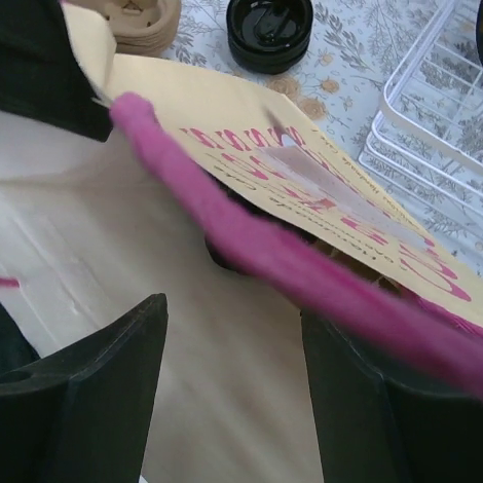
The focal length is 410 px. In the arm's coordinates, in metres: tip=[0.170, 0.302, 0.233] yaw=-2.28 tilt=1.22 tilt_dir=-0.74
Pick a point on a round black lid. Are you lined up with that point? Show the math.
Round black lid: at (269, 31)
Going straight down, the gripper lands at: (215, 356)
Offset right in the picture: about 0.049 m
Offset up in the picture: about 0.331 m
Picture right, in the arm's axes = (cos(yaw), sin(yaw)) = (cos(-2.28), sin(-2.28)) = (-0.651, -0.759)
Picture up, in the arm's axes = (-sin(yaw), cos(yaw)) = (0.759, -0.651)
Move = offset right * picture right + offset up * picture up = 0.049 * (-0.651, -0.759) + 0.331 * (0.759, -0.651) = (0.219, -0.253) m
New position = tip + move = (0.170, 0.302) + (0.219, -0.253) = (0.389, 0.049) m
Distance to move = sqrt(0.219^2 + (-0.253)^2) = 0.335 m
Lined up (within 0.02 m)? 0.335 >= 0.02, so no
